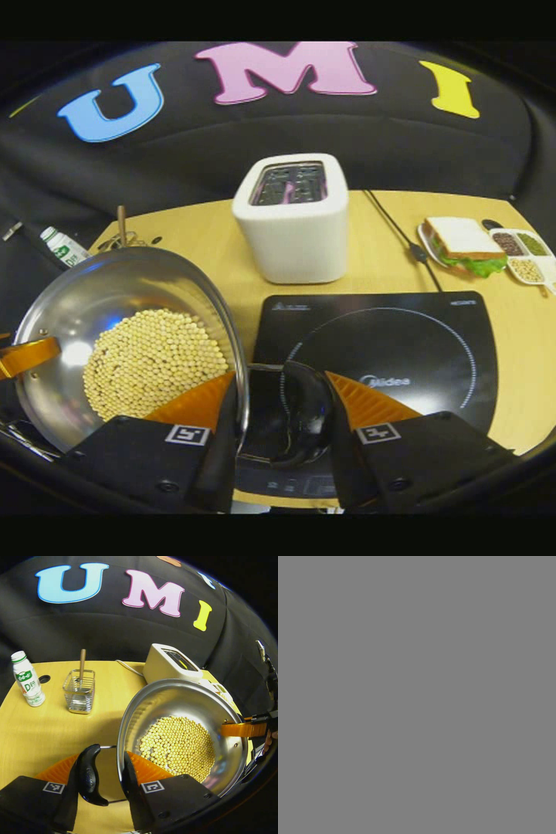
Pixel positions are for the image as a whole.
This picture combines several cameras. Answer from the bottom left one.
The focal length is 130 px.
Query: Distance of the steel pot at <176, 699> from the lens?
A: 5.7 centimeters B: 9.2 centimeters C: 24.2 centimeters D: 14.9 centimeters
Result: C
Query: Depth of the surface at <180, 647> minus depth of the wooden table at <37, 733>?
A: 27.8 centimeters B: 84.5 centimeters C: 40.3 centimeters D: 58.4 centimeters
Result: D
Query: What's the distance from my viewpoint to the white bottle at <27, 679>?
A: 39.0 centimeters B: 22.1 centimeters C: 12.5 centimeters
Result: B
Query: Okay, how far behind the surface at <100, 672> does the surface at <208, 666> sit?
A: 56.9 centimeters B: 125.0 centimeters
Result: A
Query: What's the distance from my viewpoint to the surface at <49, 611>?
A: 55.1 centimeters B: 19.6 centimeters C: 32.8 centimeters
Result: C
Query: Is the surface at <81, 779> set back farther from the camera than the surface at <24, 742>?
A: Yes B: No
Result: B
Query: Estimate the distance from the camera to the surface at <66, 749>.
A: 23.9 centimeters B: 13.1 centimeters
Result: A
